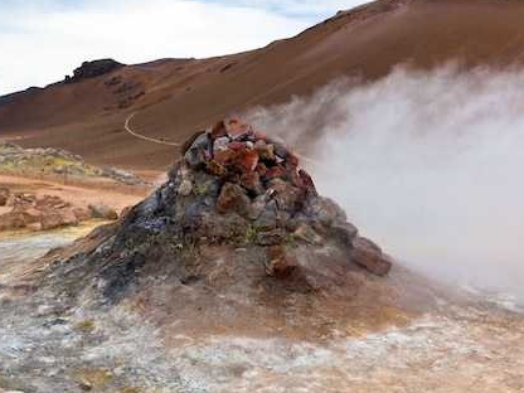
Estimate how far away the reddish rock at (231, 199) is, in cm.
584.4
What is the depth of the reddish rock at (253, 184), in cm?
598.0
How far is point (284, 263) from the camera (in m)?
5.34
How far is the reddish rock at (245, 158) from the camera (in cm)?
608.6
